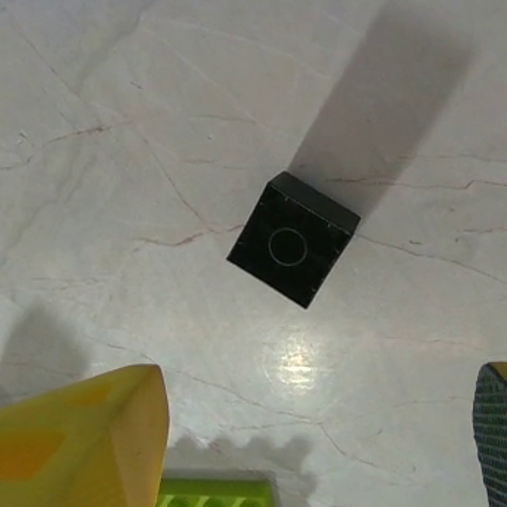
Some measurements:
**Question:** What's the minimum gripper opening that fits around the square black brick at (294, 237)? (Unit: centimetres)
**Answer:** roughly 3.1 centimeters

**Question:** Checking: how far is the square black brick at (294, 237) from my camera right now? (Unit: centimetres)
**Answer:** roughly 18.9 centimeters

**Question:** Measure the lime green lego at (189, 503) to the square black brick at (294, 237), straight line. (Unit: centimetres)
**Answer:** roughly 13.5 centimeters

